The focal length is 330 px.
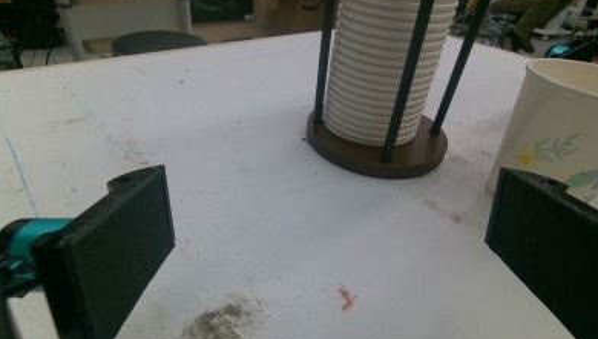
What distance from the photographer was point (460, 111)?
333 mm

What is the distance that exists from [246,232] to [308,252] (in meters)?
0.03

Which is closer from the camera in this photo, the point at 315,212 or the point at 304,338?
the point at 304,338

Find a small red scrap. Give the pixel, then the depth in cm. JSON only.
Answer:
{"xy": [345, 298], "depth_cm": 14.6}

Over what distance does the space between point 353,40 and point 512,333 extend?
0.17 metres

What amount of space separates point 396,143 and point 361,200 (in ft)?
0.19

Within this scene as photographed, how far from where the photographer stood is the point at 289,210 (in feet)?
0.62

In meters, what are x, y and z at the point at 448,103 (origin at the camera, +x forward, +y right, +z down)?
(0.243, 0.109, -0.048)

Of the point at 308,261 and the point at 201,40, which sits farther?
the point at 201,40

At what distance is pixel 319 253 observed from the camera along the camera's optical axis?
6.52 inches

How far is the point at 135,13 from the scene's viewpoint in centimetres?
161.9

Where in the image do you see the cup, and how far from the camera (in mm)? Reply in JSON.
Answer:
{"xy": [572, 137], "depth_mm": 166}

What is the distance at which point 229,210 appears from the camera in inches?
7.30

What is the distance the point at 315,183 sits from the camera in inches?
8.38

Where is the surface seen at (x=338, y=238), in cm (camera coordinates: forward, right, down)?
(17.5, 2.1, 3.6)

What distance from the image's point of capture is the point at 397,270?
161 mm

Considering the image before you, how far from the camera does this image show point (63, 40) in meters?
1.99

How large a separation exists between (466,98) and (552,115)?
0.687 feet
